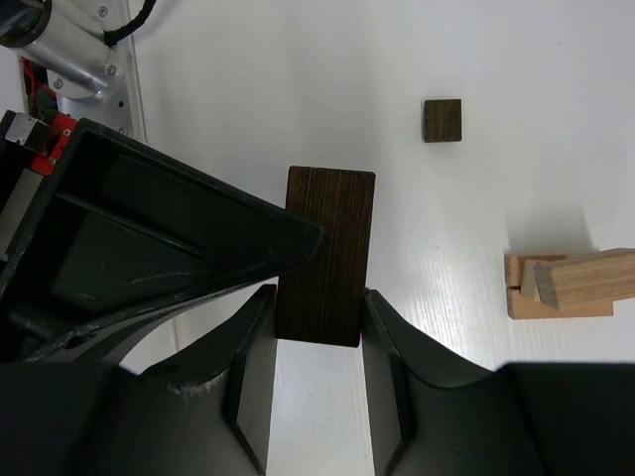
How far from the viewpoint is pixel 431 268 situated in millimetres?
338

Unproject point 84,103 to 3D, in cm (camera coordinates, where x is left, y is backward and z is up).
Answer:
(23.3, -37.5, 13.5)

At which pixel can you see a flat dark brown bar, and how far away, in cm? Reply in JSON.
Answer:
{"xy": [327, 253], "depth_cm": 13.2}

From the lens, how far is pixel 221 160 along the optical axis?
0.37 meters

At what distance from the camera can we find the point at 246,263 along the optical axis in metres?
0.12

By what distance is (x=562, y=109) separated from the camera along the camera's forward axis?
0.32 metres

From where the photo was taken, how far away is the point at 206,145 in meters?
0.37

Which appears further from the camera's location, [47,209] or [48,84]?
[48,84]

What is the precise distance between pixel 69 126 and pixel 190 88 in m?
0.28

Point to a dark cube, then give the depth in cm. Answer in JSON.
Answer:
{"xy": [444, 119], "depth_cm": 32.1}

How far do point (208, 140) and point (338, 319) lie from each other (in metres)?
0.29

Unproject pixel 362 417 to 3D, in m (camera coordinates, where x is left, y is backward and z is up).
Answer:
(-0.034, -0.346, -0.156)

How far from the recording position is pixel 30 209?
0.370 ft

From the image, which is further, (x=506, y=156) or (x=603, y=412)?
(x=506, y=156)

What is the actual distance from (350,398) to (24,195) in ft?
0.98

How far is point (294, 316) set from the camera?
0.13m

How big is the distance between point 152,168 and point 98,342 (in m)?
0.07

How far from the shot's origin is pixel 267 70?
0.36 m

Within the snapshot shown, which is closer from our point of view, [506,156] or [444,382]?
[444,382]
